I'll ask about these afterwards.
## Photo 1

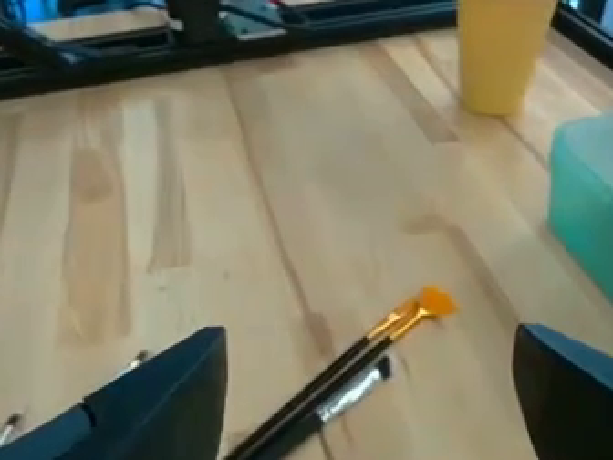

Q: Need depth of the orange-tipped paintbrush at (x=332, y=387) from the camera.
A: The depth is 30.8 centimeters.
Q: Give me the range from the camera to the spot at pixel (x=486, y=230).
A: I'd estimate 39.5 centimeters.
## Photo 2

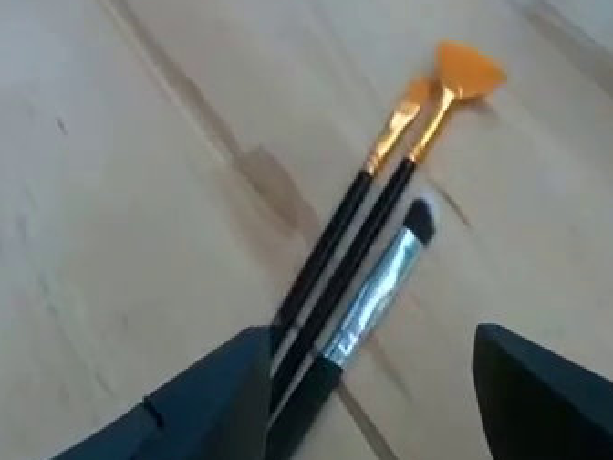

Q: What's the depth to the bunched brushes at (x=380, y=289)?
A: That's 15.4 centimeters.
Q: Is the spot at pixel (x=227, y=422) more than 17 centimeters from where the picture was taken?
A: no
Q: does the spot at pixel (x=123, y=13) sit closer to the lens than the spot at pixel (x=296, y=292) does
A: no
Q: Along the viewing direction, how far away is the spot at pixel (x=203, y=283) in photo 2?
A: About 16.4 centimeters.
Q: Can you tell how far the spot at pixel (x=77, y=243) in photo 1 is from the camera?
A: The depth is 41.2 centimeters.
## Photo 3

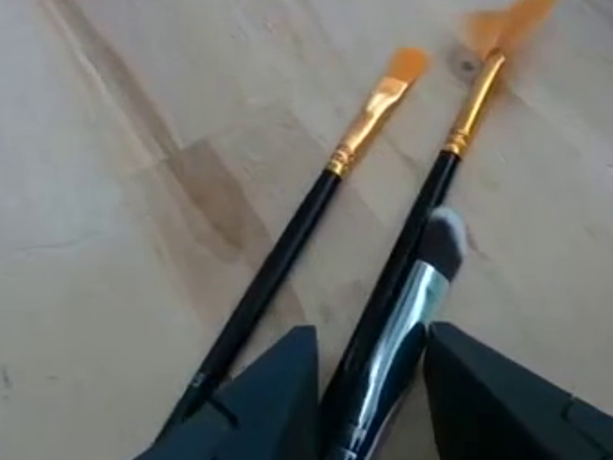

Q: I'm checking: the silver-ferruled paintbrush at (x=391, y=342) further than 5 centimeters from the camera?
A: yes
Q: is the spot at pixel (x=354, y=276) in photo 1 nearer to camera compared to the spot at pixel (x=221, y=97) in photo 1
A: yes
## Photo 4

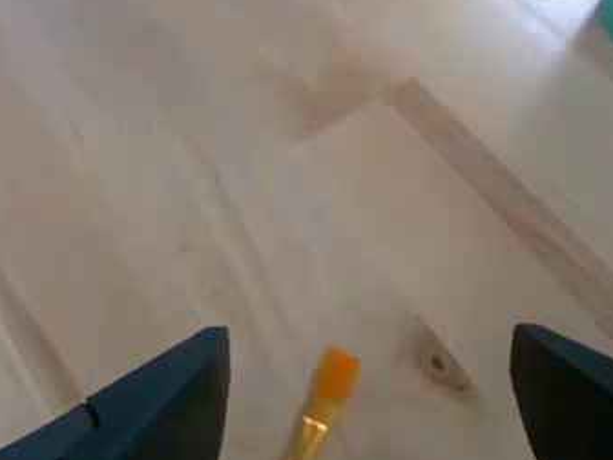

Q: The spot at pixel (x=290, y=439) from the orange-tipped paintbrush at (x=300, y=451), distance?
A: Just about 0.3 centimeters.
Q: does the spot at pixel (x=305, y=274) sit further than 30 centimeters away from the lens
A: no
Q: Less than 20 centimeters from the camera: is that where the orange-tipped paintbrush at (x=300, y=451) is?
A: yes
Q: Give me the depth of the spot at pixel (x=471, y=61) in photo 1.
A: 48.3 centimeters, roughly.
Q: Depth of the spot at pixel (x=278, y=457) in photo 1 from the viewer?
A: It's about 27.9 centimeters away.
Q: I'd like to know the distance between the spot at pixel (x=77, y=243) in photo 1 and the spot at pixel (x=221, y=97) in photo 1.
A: They're about 20.9 centimeters apart.
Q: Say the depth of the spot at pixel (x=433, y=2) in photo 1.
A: I'd say 66.8 centimeters.
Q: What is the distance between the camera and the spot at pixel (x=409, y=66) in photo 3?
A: Its depth is about 14.1 centimeters.
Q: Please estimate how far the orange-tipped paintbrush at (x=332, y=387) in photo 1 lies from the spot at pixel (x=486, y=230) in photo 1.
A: Estimated: 16.0 centimeters.
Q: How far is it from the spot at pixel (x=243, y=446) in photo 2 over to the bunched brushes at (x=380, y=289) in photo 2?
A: Close to 7.9 centimeters.
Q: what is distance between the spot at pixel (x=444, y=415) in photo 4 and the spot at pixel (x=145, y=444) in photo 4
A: That's roughly 7.7 centimeters.
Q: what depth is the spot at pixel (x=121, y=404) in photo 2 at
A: Depth: 15.0 centimeters.
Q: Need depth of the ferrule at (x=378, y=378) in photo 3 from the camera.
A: 10.5 centimeters or so.
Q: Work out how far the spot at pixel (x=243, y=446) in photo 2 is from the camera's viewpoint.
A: The spot at pixel (x=243, y=446) in photo 2 sits about 8.2 centimeters away.
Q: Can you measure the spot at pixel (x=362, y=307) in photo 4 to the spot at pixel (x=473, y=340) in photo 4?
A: I'd say 2.6 centimeters.
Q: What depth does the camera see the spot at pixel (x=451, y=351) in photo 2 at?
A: 14.6 centimeters, roughly.
